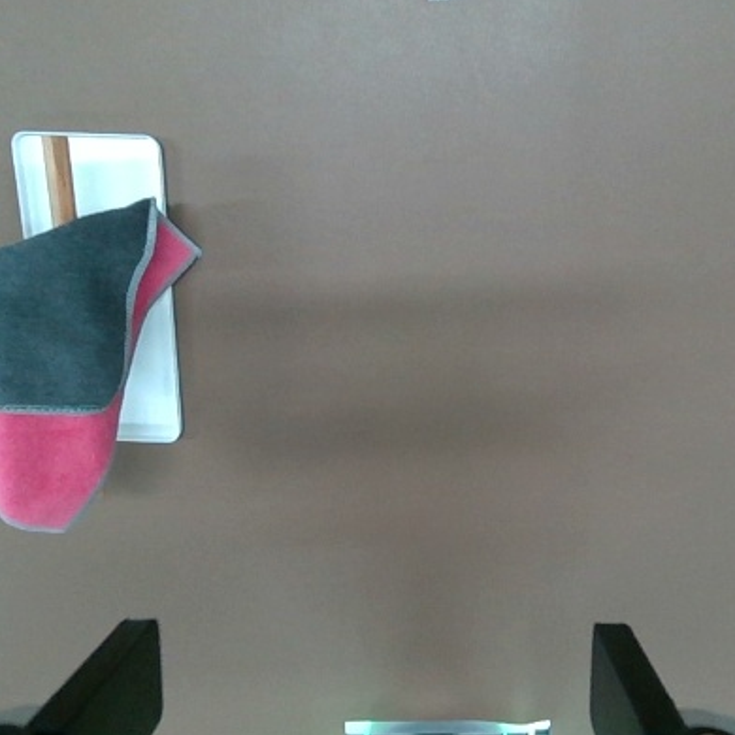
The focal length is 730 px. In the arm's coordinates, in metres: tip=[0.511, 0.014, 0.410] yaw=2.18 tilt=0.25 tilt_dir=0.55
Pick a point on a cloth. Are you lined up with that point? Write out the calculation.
Cloth: pixel (53, 306)
Spot straight below the gripper: (418, 264)
Gap right in the picture ≈ -0.220 m
Gap up in the picture ≈ 0.004 m
Picture right, in the arm's axes = (cos(yaw), sin(yaw)) = (cos(2.18), sin(2.18)) = (-0.572, 0.820)
Picture up, in the arm's axes = (-sin(yaw), cos(yaw)) = (-0.820, -0.572)
Move = gap right × picture right + gap up × picture up = -0.220 × (-0.572, 0.820) + 0.004 × (-0.820, -0.572) = (0.123, -0.183) m
Target = tip + move = (0.511, 0.014) + (0.123, -0.183) = (0.634, -0.169) m
Distance to move = √(0.123² + (-0.183)²) = 0.220 m
Lined up (within 0.02 m)? 0.220 ≥ 0.02, so no
